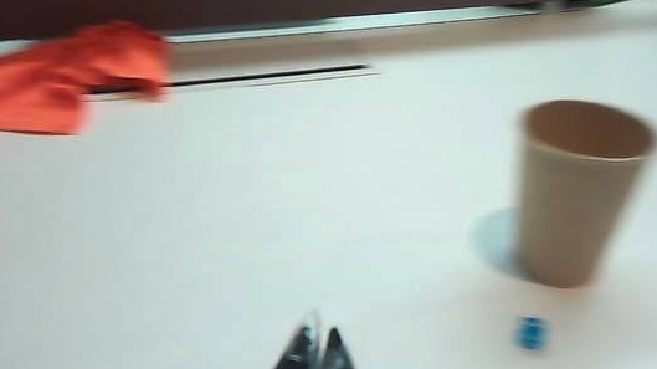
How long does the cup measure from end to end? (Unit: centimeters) 10.8 centimetres
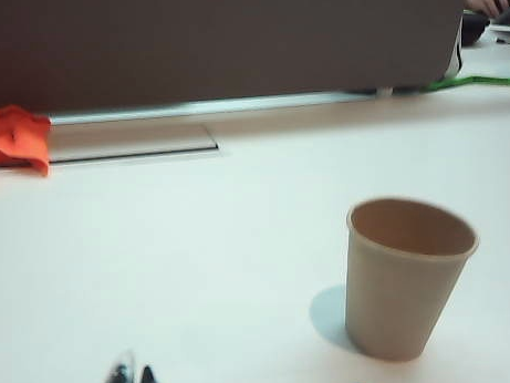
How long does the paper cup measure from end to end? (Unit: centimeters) 10.9 centimetres
